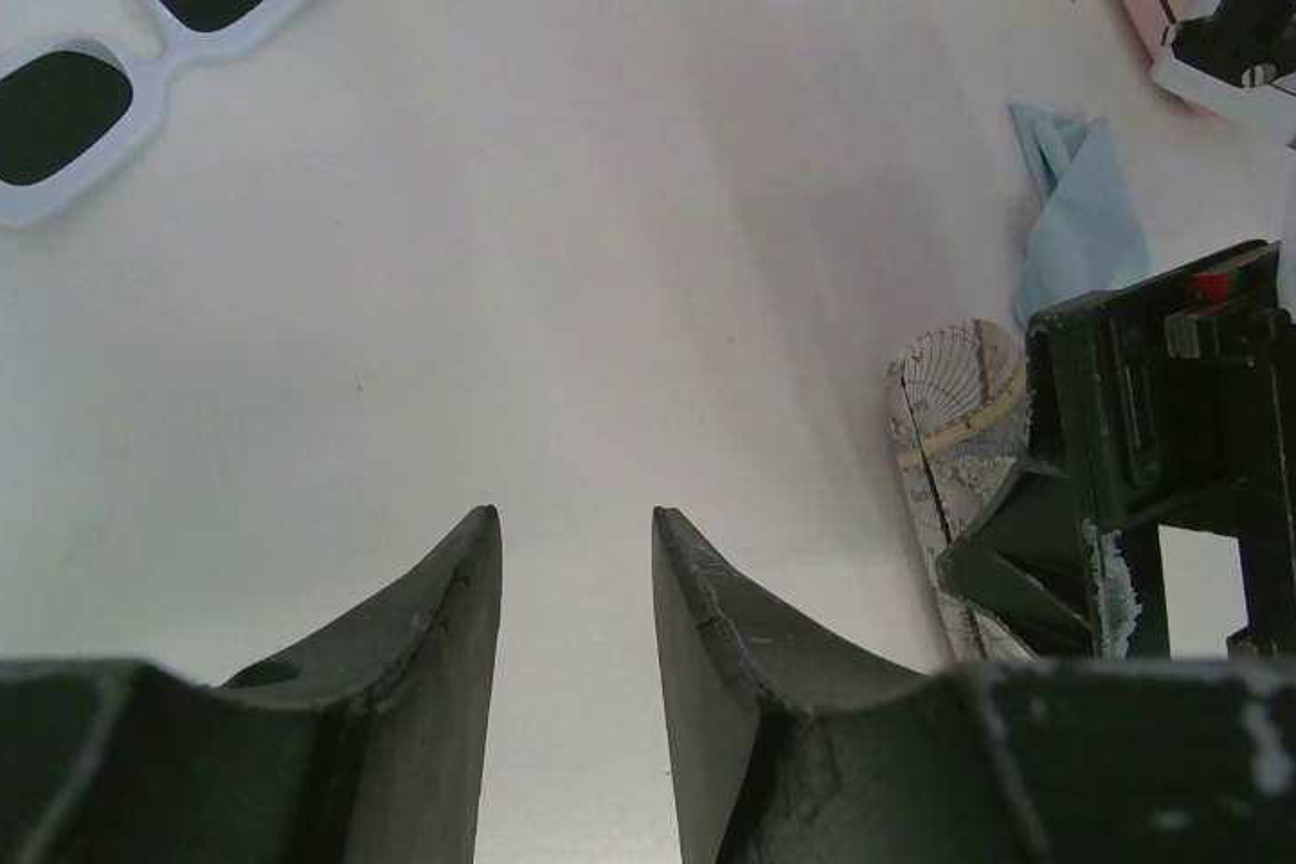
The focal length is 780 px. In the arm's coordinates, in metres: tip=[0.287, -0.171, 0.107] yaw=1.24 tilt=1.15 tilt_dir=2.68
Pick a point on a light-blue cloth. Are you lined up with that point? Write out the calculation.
Light-blue cloth: pixel (1086, 247)
Spot straight below the gripper: (493, 569)
Offset right in the picture ~ 0.240 m
Offset up in the picture ~ 0.132 m
Picture right, in the arm's axes = (cos(yaw), sin(yaw)) = (cos(1.24), sin(1.24)) = (0.325, 0.946)
Picture up, in the arm's axes = (-sin(yaw), cos(yaw)) = (-0.946, 0.325)
Move = offset right * picture right + offset up * picture up = 0.240 * (0.325, 0.946) + 0.132 * (-0.946, 0.325) = (-0.047, 0.270) m
Goal = tip + move = (0.287, -0.171) + (-0.047, 0.270) = (0.240, 0.099) m
Distance to move = sqrt((-0.047)**2 + 0.270**2) = 0.274 m
Lined up (within 0.02 m)? 0.274 >= 0.02, so no
